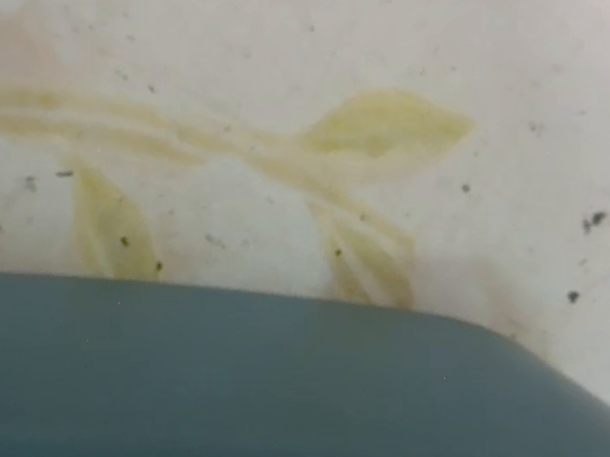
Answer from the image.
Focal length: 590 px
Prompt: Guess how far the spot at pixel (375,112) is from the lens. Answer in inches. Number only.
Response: 3.8

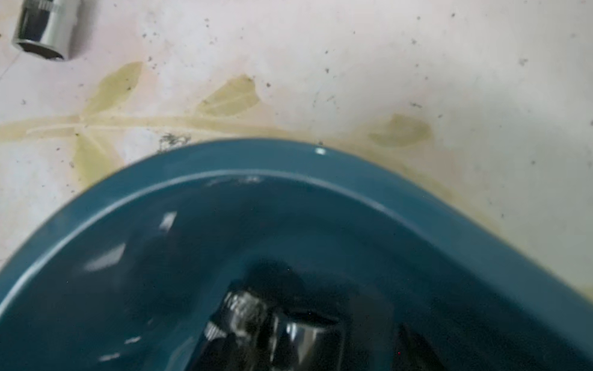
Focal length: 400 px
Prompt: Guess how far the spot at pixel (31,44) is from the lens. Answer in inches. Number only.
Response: 5.5

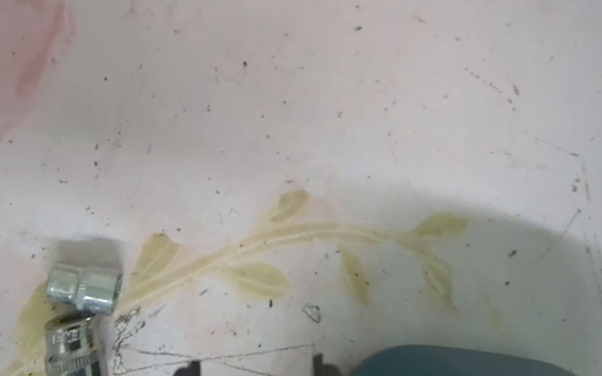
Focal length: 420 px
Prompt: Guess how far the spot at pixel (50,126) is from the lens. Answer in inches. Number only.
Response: 5.7

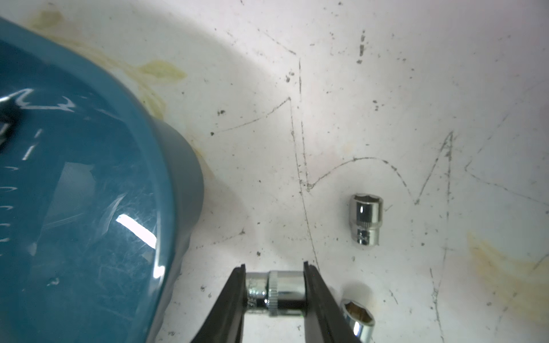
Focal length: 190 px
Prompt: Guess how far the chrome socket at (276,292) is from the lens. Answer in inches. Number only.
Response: 3.3

